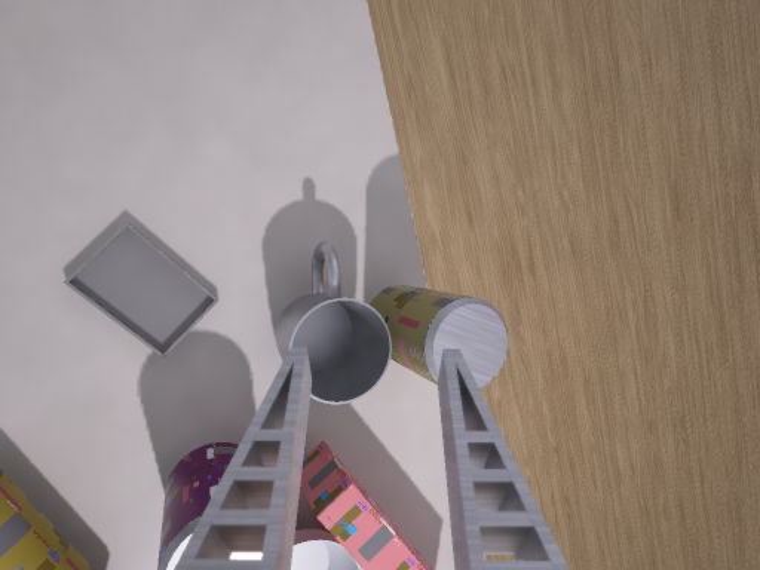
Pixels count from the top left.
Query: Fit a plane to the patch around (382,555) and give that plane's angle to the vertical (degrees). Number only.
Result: 90
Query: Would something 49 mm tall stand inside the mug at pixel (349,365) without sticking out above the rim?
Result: Yes.
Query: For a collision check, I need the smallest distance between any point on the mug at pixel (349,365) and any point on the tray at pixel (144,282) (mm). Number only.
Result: 48
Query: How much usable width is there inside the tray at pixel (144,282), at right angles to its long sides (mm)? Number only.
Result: 53
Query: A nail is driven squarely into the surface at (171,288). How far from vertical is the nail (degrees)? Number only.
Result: 0
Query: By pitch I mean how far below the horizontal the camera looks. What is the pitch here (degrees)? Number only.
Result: 68
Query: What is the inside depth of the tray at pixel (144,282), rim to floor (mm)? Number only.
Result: 8
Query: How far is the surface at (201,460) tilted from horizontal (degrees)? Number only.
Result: 90
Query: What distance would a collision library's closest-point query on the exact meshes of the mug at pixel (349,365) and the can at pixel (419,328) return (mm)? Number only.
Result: 7
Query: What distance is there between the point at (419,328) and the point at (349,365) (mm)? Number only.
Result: 94
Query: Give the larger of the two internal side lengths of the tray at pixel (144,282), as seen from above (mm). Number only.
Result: 79
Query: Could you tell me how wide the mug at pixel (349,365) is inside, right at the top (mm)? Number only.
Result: 71
